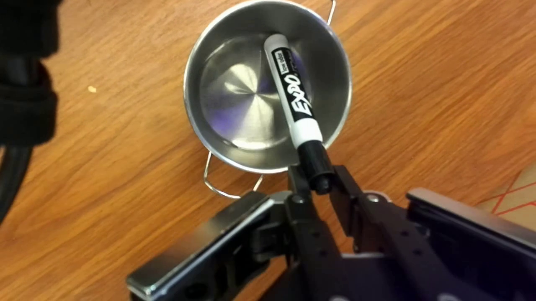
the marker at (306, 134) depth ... 16.6 cm.
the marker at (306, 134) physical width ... 1.6 cm.
